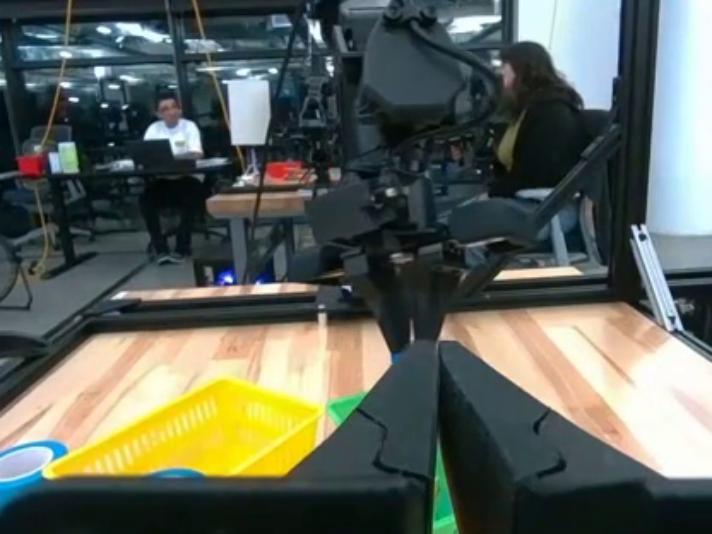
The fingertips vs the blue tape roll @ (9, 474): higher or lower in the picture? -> Higher.
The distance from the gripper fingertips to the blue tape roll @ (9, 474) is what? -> 42 centimeters.
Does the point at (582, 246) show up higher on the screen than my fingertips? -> Yes.
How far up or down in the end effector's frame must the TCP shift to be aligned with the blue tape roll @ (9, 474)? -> 22 centimeters down.
